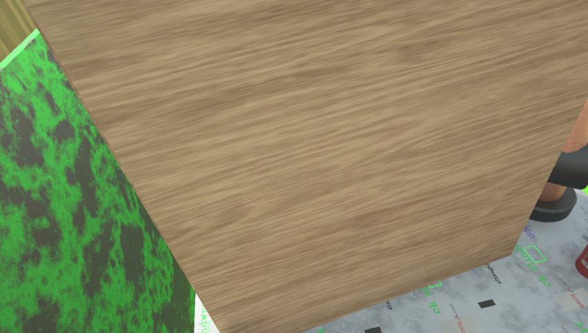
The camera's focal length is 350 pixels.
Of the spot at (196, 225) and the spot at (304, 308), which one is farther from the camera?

the spot at (304, 308)

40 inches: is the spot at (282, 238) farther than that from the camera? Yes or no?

no

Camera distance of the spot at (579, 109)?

approximately 16.4 inches

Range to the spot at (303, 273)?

approximately 18.1 inches

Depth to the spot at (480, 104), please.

approximately 14.3 inches

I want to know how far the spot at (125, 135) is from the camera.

approximately 10.6 inches

